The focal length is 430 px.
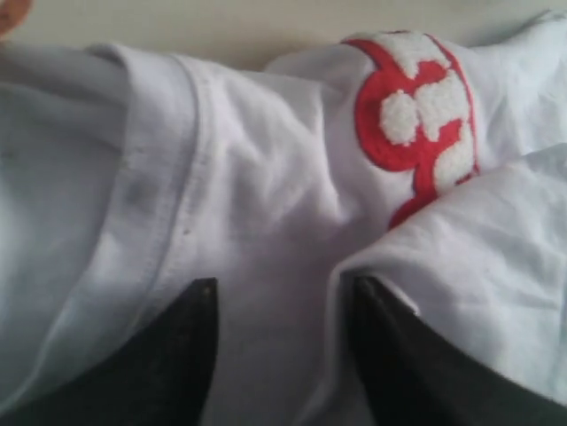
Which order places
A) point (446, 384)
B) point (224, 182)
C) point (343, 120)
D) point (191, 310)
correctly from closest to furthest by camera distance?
point (446, 384), point (191, 310), point (224, 182), point (343, 120)

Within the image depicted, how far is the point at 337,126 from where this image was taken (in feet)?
0.512

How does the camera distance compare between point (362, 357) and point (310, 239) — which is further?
point (310, 239)

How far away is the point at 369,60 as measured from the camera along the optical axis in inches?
6.53

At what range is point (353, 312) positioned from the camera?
116 millimetres

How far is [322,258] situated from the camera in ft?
0.479

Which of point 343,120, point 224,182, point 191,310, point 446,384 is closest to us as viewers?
point 446,384

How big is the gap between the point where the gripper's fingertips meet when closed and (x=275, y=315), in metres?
0.016

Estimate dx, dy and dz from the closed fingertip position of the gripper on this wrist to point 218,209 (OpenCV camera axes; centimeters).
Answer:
(-2.0, -2.7, 0.7)

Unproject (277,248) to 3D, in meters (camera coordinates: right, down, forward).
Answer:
(-0.001, 0.018, 0.139)

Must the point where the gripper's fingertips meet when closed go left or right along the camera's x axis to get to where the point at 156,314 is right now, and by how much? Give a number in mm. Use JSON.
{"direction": "left", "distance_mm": 35}

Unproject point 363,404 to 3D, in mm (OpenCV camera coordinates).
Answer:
(22, 58, 121)

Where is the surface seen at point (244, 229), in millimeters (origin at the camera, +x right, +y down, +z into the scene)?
(-11, 11, 133)

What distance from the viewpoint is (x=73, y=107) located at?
11.3cm

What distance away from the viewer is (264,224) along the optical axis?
0.447 ft

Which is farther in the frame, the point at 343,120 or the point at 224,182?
the point at 343,120

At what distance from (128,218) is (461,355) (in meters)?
0.083

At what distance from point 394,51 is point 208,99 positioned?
0.090 metres

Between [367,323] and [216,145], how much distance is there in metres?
0.061

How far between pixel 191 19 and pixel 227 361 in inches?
5.28

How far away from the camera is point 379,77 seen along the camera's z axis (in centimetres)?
16.5

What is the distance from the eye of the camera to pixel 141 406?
6.3cm

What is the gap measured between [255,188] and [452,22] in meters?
0.287

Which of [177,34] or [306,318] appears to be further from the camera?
[177,34]

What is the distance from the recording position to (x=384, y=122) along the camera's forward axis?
0.162 meters

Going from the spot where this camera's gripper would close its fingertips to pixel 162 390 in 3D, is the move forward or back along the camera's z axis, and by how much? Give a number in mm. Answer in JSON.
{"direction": "back", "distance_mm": 50}
